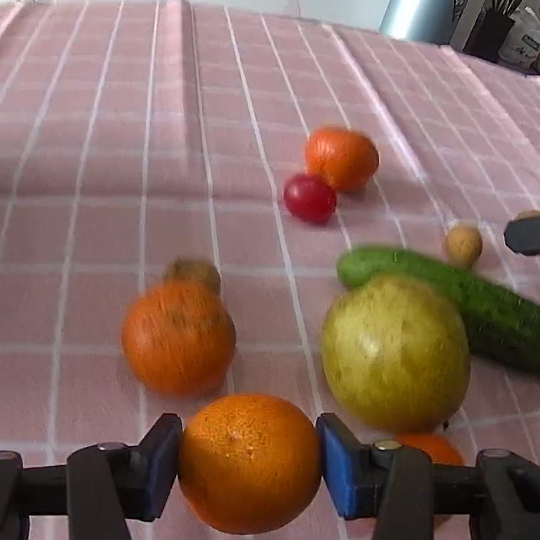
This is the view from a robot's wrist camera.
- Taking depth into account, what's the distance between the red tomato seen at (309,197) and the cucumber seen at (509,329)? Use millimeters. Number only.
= 133
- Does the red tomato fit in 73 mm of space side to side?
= Yes.
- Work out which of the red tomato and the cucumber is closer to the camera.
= cucumber
